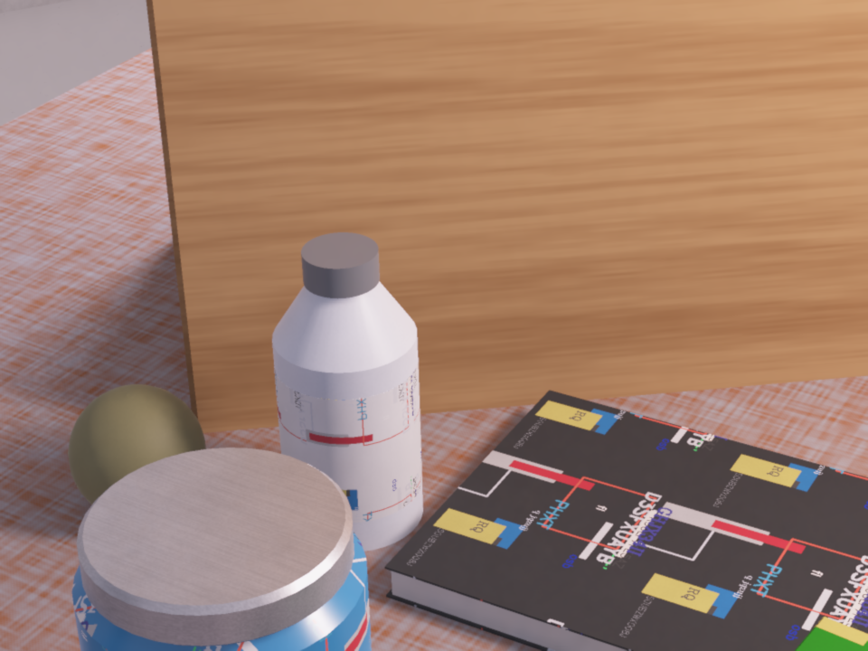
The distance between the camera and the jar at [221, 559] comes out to 0.528 meters.
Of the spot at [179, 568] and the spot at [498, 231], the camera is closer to the spot at [179, 568].
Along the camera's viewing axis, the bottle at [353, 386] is 0.699 meters out.
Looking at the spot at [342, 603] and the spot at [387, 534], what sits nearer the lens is the spot at [342, 603].
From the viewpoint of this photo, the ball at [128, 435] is 0.728 meters away.
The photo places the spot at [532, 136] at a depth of 0.763 meters.
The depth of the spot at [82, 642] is 0.541 meters.
